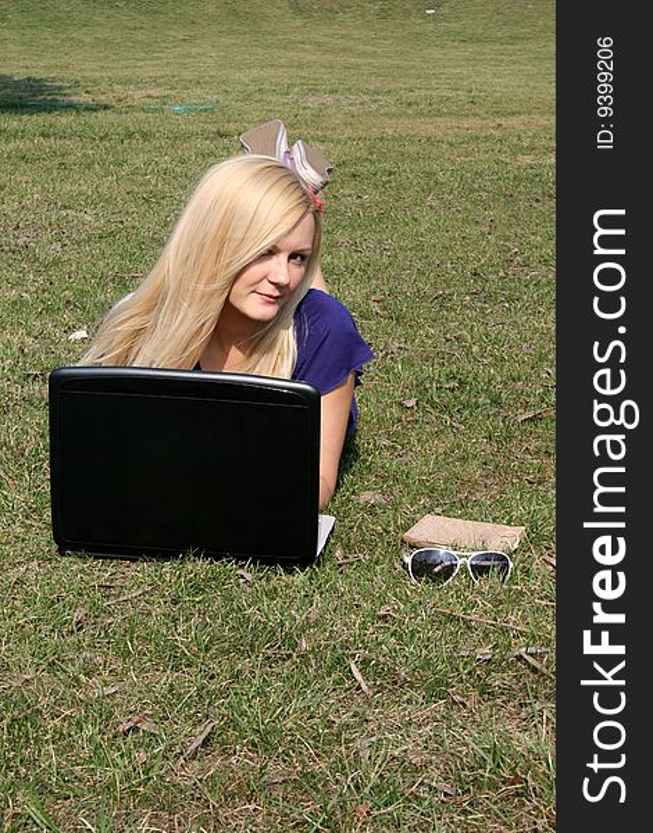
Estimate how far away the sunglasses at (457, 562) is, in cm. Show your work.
Opposite edges: (402, 561), (511, 570)
True span ≈ 31.8 cm
Span in pixels = √((511 - 402)² + (570 - 561)²) = 109 px
Focal length ≈ 1170 px
Distance = focal length × true span / span in pixels = 1170 × 31.8 / 109 = 341.3 cm
